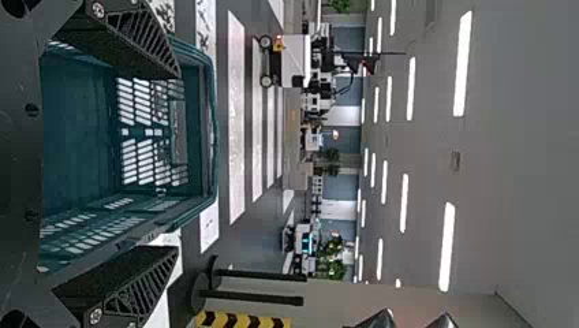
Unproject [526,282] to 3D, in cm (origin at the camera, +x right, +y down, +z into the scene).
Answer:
(194.3, 98.3, 240.8)

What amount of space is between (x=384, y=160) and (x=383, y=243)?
2.360 metres

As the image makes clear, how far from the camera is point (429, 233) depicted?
465.7 centimetres

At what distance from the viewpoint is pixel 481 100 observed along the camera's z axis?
3.241m

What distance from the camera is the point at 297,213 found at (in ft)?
32.936

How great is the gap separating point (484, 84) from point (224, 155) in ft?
9.456

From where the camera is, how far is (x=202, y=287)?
2.465m

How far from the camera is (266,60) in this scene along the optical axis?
474.0 cm

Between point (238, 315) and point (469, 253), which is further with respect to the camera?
point (469, 253)

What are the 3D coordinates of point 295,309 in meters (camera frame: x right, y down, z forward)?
(0.051, 1.268, 2.544)

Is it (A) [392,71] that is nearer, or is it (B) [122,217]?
(B) [122,217]

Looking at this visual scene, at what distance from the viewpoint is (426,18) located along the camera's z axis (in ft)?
16.603

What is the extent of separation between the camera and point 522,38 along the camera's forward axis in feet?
8.497

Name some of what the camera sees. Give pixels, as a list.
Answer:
- basket [213, 129]

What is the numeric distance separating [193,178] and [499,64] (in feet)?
11.435

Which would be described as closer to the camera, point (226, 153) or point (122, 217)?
point (122, 217)

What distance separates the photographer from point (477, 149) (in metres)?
3.288

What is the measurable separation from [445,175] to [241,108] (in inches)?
116.56
